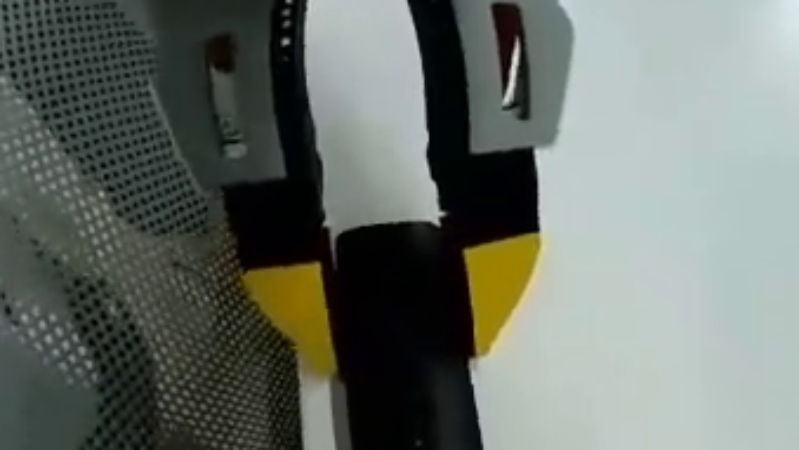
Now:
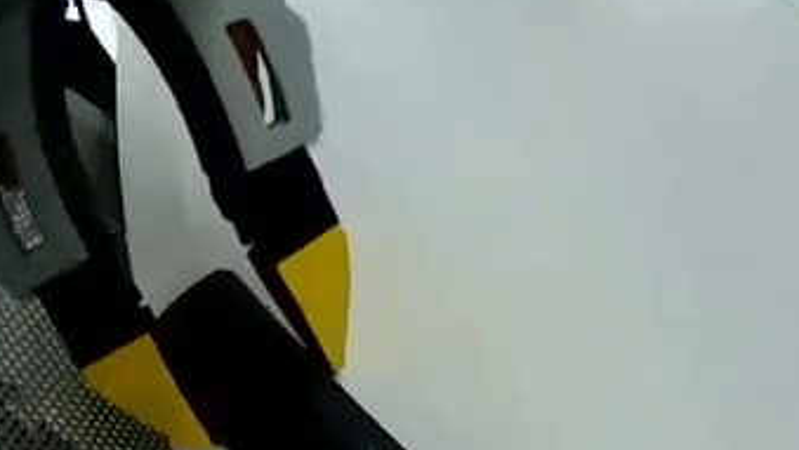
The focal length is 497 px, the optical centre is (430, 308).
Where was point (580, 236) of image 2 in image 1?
[720, 301]
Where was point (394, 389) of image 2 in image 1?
[522, 399]
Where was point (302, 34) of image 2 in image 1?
[567, 38]
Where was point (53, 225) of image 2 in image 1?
[259, 136]
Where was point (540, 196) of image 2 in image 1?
[693, 252]
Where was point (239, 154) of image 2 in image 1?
[467, 129]
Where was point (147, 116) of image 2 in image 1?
[322, 59]
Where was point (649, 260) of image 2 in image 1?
[772, 341]
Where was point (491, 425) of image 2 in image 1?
out of view
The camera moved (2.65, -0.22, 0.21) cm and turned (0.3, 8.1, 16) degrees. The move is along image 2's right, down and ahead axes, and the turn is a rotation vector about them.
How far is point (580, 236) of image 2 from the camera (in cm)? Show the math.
In image 1: (720, 301)
Lens distortion: too large to triangulate
Depth ≈ 18.7 cm
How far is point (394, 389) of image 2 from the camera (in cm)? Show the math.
In image 1: (522, 399)
Lens distortion: small
Without the rotation = (522, 399) rotated by (-0.3, -8.1, -16) degrees = (473, 381)
Disparity in x = 473 - 394 = 79 px
Pixels from centre = 473 - 430 = 43 px
Depth = (focal length × move right - pixels from centre × move ahead) / disparity = (497 × 2.65 - 43 × 0.21) / 79 = (1317.05 - 9.03) / 79 = 1308.02 / 79 = 16.6 cm
